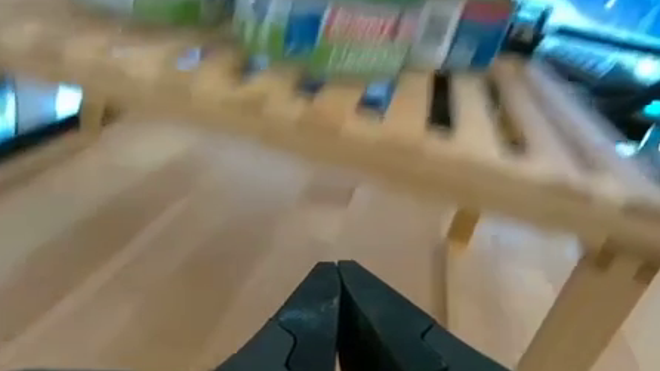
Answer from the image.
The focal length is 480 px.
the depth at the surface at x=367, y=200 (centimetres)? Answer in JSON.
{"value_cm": 46.1}

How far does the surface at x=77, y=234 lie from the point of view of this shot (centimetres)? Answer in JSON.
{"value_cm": 32.2}

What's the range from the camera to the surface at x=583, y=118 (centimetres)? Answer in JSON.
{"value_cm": 24.3}

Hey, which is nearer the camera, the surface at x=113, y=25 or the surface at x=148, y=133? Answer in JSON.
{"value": "surface at x=113, y=25"}

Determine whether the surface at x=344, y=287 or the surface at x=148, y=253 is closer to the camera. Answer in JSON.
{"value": "surface at x=344, y=287"}

